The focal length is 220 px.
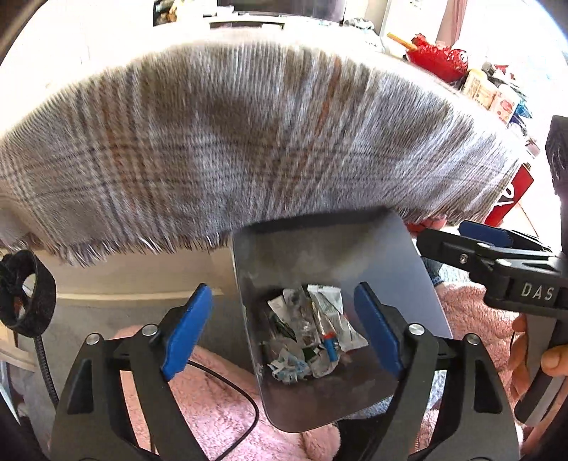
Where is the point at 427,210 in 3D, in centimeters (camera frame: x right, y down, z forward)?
(20.0, -2.6, 26.0)

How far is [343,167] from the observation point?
15.0 centimetres

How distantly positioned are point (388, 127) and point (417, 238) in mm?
80

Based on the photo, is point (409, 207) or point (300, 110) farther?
point (409, 207)

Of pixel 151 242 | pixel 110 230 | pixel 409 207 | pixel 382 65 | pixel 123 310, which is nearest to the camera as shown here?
pixel 382 65

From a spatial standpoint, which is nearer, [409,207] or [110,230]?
[110,230]

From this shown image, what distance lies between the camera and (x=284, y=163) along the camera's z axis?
135 mm

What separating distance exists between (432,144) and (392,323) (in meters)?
0.153

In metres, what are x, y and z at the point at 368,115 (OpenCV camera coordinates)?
(0.051, -0.069, 0.114)

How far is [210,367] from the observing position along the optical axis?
193 mm

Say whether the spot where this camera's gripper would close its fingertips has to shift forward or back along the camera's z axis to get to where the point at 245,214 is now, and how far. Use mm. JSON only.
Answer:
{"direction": "forward", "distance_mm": 40}

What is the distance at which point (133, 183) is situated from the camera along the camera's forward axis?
112mm

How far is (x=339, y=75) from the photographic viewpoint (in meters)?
0.093

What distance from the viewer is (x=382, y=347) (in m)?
0.069

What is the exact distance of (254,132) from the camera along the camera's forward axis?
110mm

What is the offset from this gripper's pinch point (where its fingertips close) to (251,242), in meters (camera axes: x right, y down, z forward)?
(-0.032, -0.022, 0.080)

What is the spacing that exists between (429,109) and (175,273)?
391 millimetres

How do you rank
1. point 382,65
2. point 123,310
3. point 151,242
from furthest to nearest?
point 123,310
point 151,242
point 382,65

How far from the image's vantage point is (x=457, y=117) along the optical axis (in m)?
0.120

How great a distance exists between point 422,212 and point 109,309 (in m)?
0.562

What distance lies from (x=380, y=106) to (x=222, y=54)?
94mm

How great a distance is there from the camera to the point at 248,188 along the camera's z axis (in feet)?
0.480

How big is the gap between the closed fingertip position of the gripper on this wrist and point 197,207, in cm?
8.1

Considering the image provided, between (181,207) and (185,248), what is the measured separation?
0.190 feet

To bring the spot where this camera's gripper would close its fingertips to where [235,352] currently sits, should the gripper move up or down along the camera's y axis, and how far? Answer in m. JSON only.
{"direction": "down", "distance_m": 0.156}

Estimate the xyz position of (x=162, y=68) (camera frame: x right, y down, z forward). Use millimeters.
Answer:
(-58, -75, 70)

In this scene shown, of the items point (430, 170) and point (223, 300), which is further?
point (223, 300)
